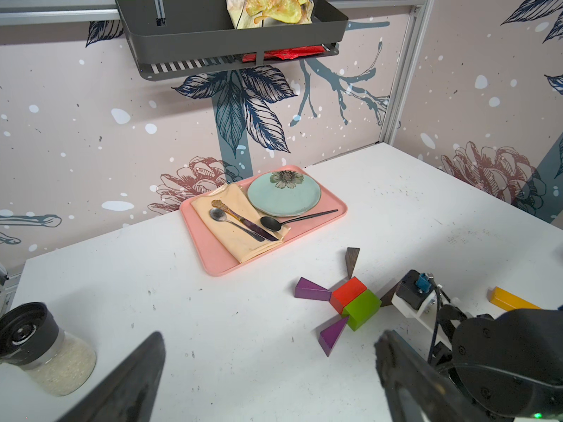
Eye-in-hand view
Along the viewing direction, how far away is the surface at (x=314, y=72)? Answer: In this image, the depth of the surface at (x=314, y=72) is roughly 67.6 centimeters.
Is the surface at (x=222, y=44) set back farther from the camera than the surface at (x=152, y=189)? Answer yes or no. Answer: no
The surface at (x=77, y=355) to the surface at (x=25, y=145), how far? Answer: As the crow flies, the surface at (x=77, y=355) to the surface at (x=25, y=145) is 37.9 centimeters.
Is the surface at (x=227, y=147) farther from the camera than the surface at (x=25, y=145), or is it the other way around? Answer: Depth comparison of the surface at (x=227, y=147) and the surface at (x=25, y=145): the farther is the surface at (x=227, y=147).
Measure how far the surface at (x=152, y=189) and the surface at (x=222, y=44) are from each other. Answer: Taking depth into account, the surface at (x=152, y=189) and the surface at (x=222, y=44) are 37.7 centimeters apart.
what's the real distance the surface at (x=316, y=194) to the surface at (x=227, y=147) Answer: Between the surface at (x=316, y=194) and the surface at (x=227, y=147), the distance is 27.4 centimeters.
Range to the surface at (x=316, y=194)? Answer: From the lens, the surface at (x=316, y=194) is about 64.2 centimeters away.
